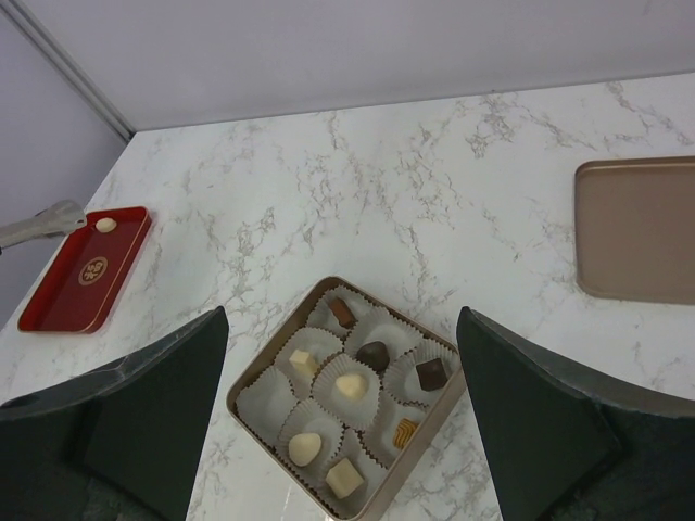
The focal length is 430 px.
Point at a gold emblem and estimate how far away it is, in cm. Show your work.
Position in the image: (95, 268)
Edge pixels: (80, 284), (105, 258)
Apparent span = sqrt((105 - 80)^2 + (284 - 258)^2) = 36 px
Physical span ≈ 5.7 cm
Distance from the camera = focal length * physical span / apparent span = 430 * 5.7 / 36 = 68.1 cm
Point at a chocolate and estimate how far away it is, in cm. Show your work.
Position in the image: (432, 377)
Edge pixels: (427, 361), (436, 389)
Apparent span = sqrt((436 - 427)^2 + (389 - 361)^2) = 29 px
Physical span ≈ 2.8 cm
Distance from the camera = focal length * physical span / apparent span = 430 * 2.8 / 29 = 41.5 cm
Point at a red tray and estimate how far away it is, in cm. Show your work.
Position in the image: (78, 290)
Edge pixels: (55, 331), (127, 208)
Apparent span = sqrt((127 - 55)^2 + (331 - 208)^2) = 143 px
Physical span ≈ 23.2 cm
Distance from the camera = focal length * physical span / apparent span = 430 * 23.2 / 143 = 69.8 cm
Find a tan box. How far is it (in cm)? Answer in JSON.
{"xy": [377, 504], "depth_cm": 35.5}
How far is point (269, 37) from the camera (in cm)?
68.4
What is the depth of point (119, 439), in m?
0.080
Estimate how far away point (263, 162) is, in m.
0.728
